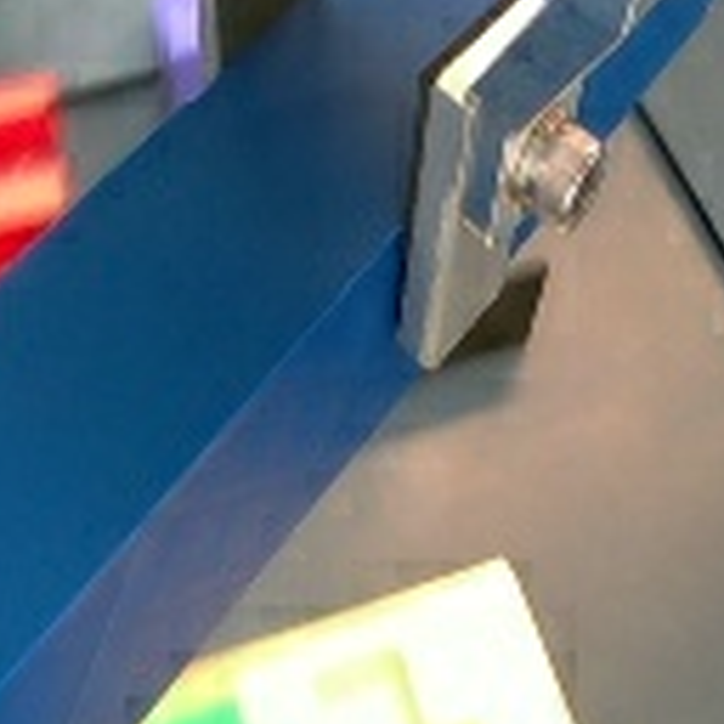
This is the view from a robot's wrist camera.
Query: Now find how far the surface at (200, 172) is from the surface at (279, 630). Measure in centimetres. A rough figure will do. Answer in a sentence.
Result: Measured in 3D, the distance from the surface at (279, 630) to the surface at (200, 172) is 31 centimetres.
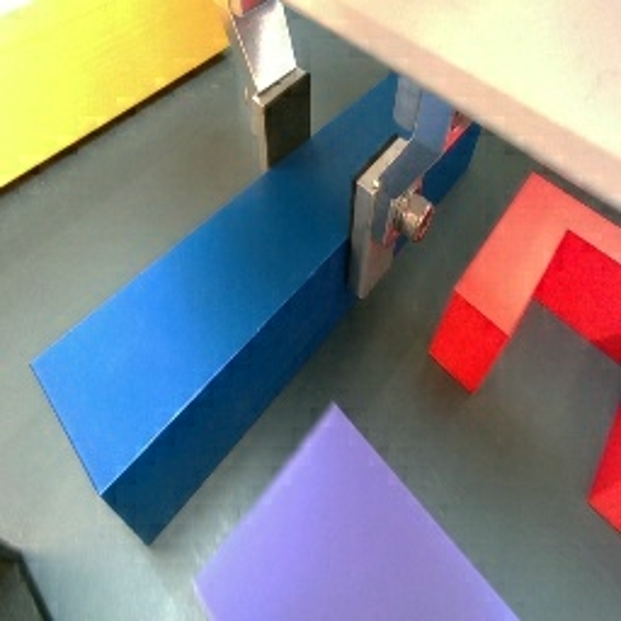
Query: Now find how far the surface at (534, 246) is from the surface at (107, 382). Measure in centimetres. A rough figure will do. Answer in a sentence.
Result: Measured in 3D, the distance from the surface at (107, 382) to the surface at (534, 246) is 14 centimetres.
